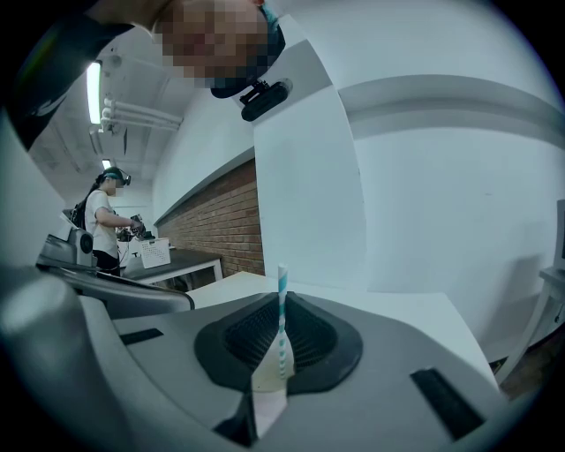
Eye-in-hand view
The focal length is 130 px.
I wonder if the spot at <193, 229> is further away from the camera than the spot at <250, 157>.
yes

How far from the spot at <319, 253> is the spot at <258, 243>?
498 millimetres

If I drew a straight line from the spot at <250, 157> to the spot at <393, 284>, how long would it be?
967 millimetres

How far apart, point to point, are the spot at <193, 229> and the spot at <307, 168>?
1582 millimetres

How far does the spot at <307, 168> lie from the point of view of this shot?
419 millimetres

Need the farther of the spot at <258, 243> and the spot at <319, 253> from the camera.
the spot at <258, 243>

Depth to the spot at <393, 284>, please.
421 millimetres

